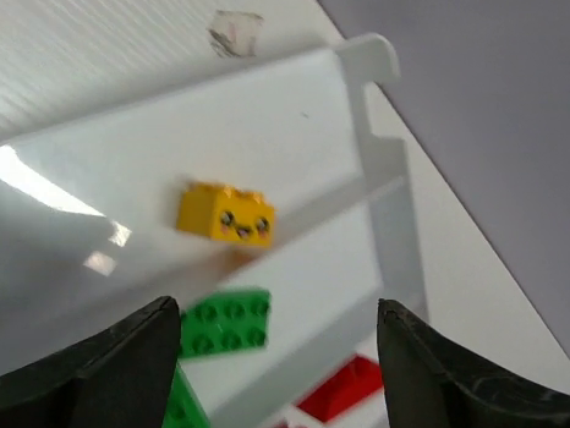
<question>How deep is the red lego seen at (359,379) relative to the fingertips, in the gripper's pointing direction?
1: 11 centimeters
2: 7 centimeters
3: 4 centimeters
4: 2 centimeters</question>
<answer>3</answer>
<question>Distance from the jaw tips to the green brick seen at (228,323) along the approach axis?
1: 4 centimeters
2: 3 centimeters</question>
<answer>1</answer>
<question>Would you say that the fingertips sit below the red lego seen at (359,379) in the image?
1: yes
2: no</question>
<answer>2</answer>
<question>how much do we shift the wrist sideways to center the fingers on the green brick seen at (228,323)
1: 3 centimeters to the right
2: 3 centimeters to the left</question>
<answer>2</answer>
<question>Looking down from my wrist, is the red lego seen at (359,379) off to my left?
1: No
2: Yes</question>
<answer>1</answer>
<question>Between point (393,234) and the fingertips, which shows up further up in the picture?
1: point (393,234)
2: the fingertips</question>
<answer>1</answer>
